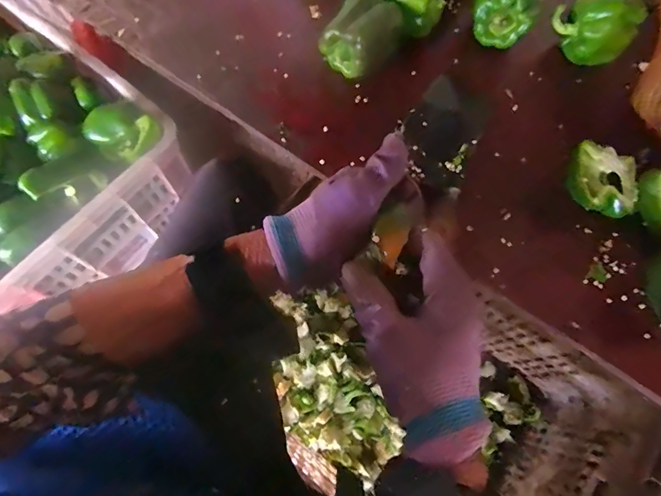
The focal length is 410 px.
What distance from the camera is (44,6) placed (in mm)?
981

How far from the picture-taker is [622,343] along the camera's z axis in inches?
13.81

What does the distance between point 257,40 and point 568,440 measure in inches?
26.48

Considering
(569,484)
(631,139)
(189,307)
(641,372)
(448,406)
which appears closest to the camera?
(448,406)

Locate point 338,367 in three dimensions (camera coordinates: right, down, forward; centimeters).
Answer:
(1.3, 18.4, 63.9)

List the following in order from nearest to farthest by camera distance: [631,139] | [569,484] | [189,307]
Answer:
[189,307] < [631,139] < [569,484]

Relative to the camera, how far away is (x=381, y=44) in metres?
0.408

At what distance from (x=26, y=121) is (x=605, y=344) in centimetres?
72.6

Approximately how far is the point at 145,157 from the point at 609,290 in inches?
21.63

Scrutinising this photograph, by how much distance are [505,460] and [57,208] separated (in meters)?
0.768

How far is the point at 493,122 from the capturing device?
0.434 meters

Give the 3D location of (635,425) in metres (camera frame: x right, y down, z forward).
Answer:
(0.375, 0.218, 0.507)

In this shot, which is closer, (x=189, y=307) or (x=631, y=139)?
(x=189, y=307)

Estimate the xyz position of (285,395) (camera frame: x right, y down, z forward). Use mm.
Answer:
(-71, 233, 653)

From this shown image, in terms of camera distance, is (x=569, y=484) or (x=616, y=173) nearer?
(x=616, y=173)

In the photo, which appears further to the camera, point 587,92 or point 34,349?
point 587,92

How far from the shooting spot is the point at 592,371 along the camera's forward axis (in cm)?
56.4

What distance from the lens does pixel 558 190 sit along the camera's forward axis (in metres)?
0.407

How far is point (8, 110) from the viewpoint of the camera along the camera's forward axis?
1.821 ft

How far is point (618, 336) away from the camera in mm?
351

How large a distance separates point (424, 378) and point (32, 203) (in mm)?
533

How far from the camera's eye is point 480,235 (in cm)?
37.4

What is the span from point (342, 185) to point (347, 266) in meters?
0.052
